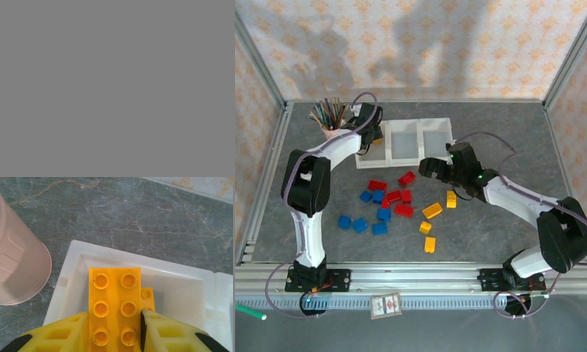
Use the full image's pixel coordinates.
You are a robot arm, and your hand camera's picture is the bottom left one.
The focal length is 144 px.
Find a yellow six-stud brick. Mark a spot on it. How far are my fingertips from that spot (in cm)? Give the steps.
Where the fingertips would meet: at (116, 317), depth: about 9.4 cm
Yellow six-stud brick: at (114, 301), depth: about 8.3 cm
Ahead = object depth - fingertip depth = 8.3 - 9.4 = -1.1 cm
Right of the fingertips: about -0.1 cm
Down from the fingertips: about -1.3 cm
Total distance = sqrt(ahead^2 + right^2 + down^2) = sqrt((-1.1)^2 + (-0.1)^2 + (-1.3)^2) = 1.7 cm
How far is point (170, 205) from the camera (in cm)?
23.4
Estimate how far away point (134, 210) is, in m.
0.22
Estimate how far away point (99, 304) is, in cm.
8.3
